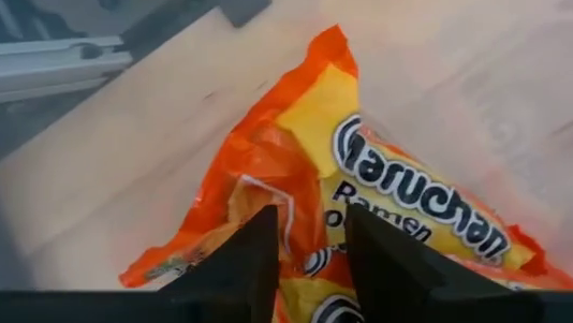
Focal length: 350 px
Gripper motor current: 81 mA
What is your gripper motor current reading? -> 81 mA
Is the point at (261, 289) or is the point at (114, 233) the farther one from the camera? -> The point at (114, 233).
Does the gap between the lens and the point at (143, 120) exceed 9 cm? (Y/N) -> Y.
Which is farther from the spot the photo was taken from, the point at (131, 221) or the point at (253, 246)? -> The point at (131, 221).
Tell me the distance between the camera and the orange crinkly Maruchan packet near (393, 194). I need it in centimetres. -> 10.2 cm.
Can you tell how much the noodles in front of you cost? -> No, I can't tell the price from the photo.
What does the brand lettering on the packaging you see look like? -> It is rounded white lettering with a dark outline.
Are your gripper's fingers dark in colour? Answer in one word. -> Yes
